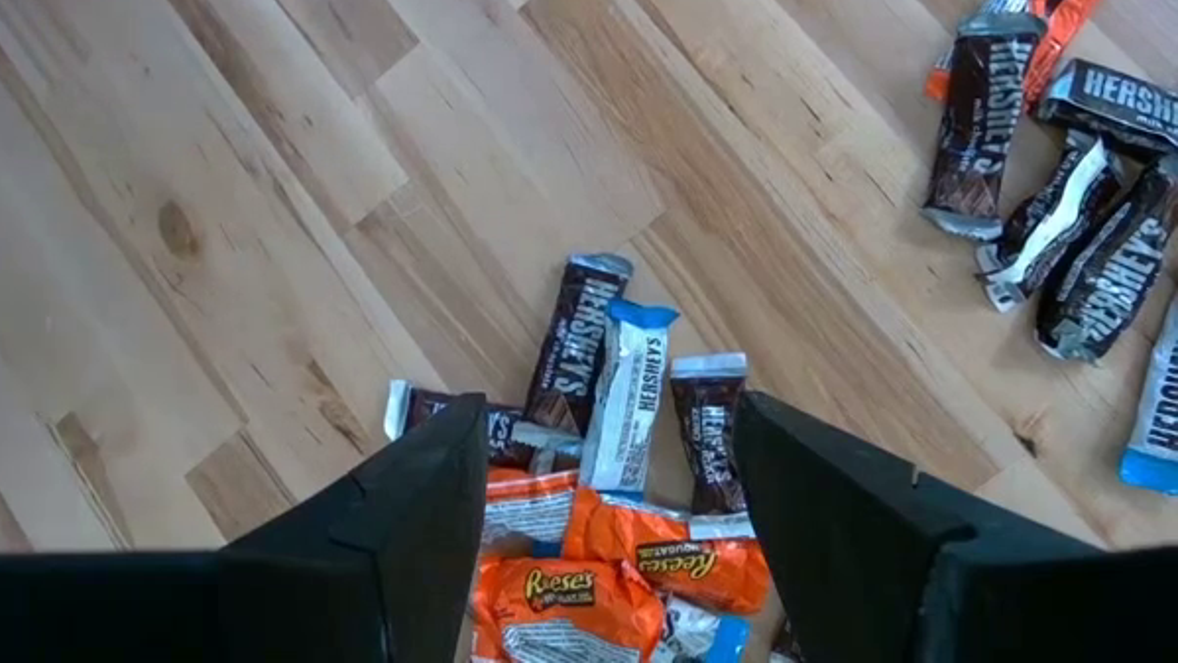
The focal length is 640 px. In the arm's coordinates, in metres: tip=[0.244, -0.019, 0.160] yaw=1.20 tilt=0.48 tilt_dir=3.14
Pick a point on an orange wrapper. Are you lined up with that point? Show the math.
Orange wrapper: at (557, 595)
Spot straight below the gripper: (657, 389)
Offset right in the image ~ -0.039 m
Offset up in the image ~ -0.081 m
Image right, in the arm's axes = (cos(yaw), sin(yaw)) = (cos(1.20), sin(1.20)) = (0.362, 0.932)
Image up, in the arm's axes = (-sin(yaw), cos(yaw)) = (-0.932, 0.362)
Move = offset right * image right + offset up * image up = -0.039 * (0.362, 0.932) + (-0.081) * (-0.932, 0.362) = (0.061, -0.066) m
Goal = tip + move = (0.244, -0.019) + (0.061, -0.066) = (0.305, -0.085) m
Length of the move = sqrt(0.061**2 + (-0.066)**2) = 0.090 m
Lined up (within 0.02 m)? 0.090 >= 0.02, so no
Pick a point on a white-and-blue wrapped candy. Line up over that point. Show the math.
White-and-blue wrapped candy: at (630, 398)
Spot straight below the gripper: (657, 389)
Offset right in the image ~ -0.012 m
Offset up in the image ~ -0.003 m
Image right, in the arm's axes = (cos(yaw), sin(yaw)) = (cos(1.20), sin(1.20)) = (0.362, 0.932)
Image up, in the arm's axes = (-sin(yaw), cos(yaw)) = (-0.932, 0.362)
Move = offset right * image right + offset up * image up = -0.012 * (0.362, 0.932) + (-0.003) * (-0.932, 0.362) = (-0.002, -0.012) m
Goal = tip + move = (0.244, -0.019) + (-0.002, -0.012) = (0.242, -0.031) m
Length of the move = sqrt((-0.002)**2 + (-0.012)**2) = 0.012 m
Already lined up (within 0.02 m)? 0.012 < 0.02, so yes
